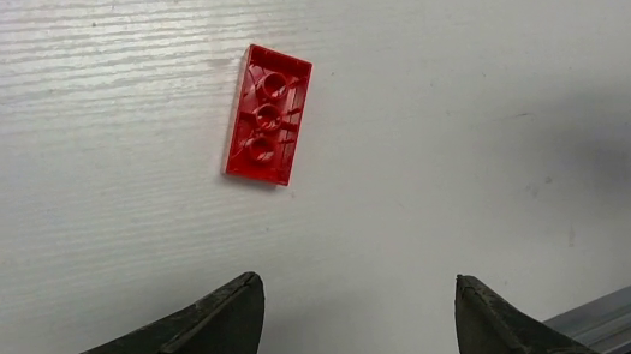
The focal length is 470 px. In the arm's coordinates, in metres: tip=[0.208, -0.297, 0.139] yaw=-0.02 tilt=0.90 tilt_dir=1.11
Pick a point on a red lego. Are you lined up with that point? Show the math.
Red lego: pixel (275, 78)
Going straight down, the gripper lands at: (258, 242)
Gap right in the image ≈ 0.004 m
Gap up in the image ≈ 0.085 m
Image right, in the arm's axes = (cos(yaw), sin(yaw)) = (cos(-0.02), sin(-0.02)) = (1.000, -0.020)
Image up, in the arm's axes = (-sin(yaw), cos(yaw)) = (0.020, 1.000)
Move = gap right · image right + gap up · image up = 0.004 · (1.000, -0.020) + 0.085 · (0.020, 1.000) = (0.006, 0.085) m
Goal = tip + move = (0.208, -0.297) + (0.006, 0.085) = (0.214, -0.212) m
Length of the move = √(0.006² + 0.085²) = 0.085 m
Lined up (within 0.02 m)? 0.085 ≥ 0.02, so no
